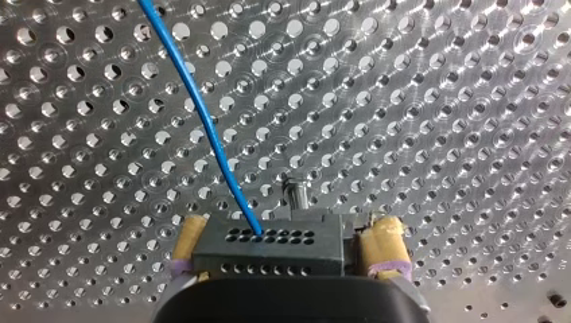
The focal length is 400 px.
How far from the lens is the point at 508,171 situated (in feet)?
0.872

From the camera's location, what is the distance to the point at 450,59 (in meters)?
0.228

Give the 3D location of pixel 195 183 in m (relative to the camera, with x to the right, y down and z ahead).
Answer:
(-0.058, 0.007, 0.259)

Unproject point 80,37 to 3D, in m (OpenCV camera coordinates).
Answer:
(-0.108, -0.071, 0.213)

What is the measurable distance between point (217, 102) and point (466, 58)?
0.143 metres

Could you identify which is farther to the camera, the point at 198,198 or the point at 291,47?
the point at 198,198

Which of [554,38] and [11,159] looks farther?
[11,159]

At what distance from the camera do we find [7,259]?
0.280 m

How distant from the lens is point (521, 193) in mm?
275

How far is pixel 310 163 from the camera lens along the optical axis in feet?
0.839

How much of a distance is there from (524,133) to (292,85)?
148 millimetres

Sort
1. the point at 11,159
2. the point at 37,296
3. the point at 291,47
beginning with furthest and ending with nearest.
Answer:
1. the point at 37,296
2. the point at 11,159
3. the point at 291,47

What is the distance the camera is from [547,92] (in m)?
0.240

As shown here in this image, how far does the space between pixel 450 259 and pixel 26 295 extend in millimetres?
314

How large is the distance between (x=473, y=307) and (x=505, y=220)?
0.281 feet

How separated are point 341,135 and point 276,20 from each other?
0.252 feet

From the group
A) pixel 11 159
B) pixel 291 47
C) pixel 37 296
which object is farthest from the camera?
pixel 37 296

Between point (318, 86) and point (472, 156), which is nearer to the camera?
point (318, 86)

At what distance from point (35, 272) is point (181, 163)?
0.458ft

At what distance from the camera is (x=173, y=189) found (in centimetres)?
26.0

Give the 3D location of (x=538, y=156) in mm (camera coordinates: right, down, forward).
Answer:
(161, -10, 262)

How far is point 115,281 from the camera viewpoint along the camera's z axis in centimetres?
29.5

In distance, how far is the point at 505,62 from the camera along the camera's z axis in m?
0.231
